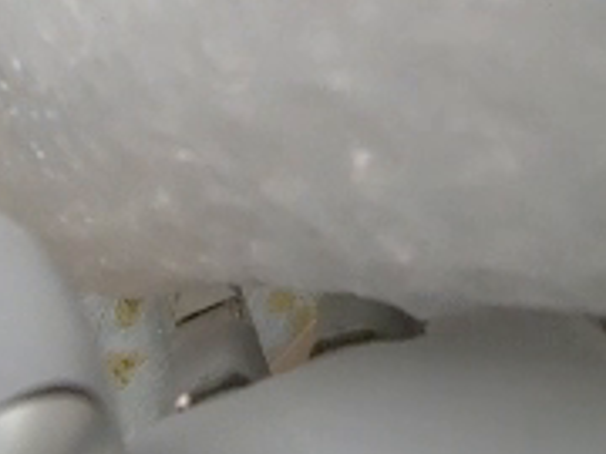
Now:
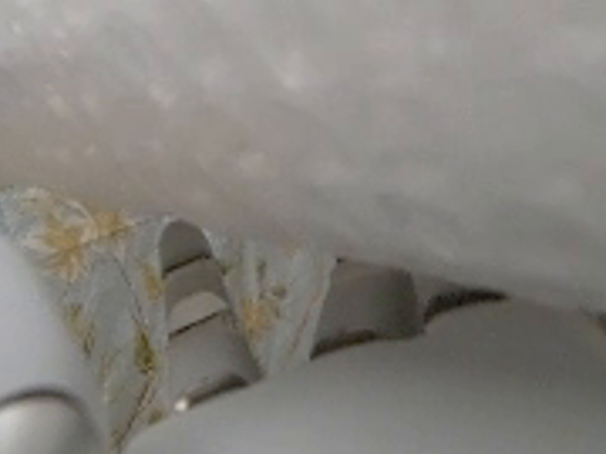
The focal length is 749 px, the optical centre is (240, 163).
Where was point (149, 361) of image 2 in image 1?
hidden
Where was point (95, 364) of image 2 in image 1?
hidden
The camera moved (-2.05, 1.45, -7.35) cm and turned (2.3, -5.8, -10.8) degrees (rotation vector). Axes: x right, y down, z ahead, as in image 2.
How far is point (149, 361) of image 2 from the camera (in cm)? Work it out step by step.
Same point in image 1: hidden, so can't triangulate
Depth by eye ≈ 60.6 cm
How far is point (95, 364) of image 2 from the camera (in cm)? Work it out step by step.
Same point in image 1: hidden, so can't triangulate
Depth by eye ≈ 56.9 cm
